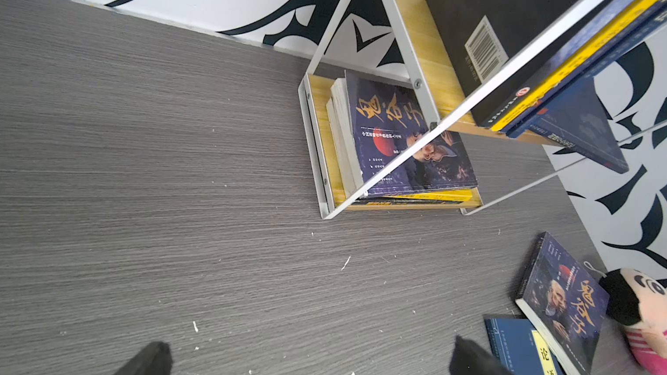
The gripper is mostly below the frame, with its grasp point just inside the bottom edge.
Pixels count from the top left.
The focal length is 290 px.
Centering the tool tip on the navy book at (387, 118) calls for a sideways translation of 4.2 inches right.
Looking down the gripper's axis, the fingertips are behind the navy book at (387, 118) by 12.7 inches.
